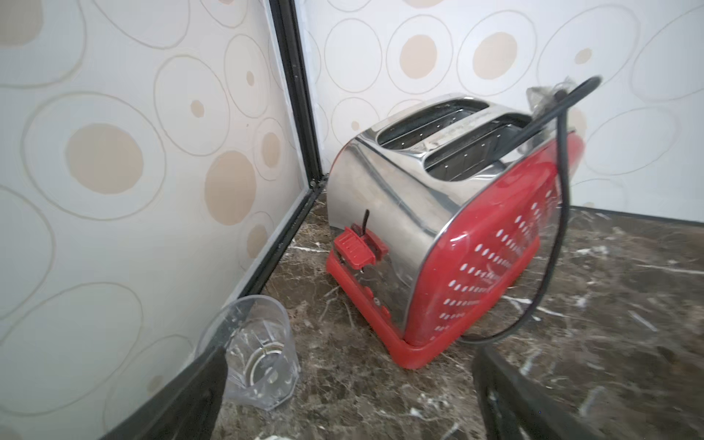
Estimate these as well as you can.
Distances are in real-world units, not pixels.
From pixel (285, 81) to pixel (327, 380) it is 452 mm.
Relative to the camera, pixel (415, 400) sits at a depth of 255 mm.
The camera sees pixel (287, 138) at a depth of 496 mm.
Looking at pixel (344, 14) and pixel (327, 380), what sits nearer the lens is pixel (327, 380).
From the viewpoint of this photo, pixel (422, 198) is 188 mm away.
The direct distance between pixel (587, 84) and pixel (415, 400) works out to 294 mm.
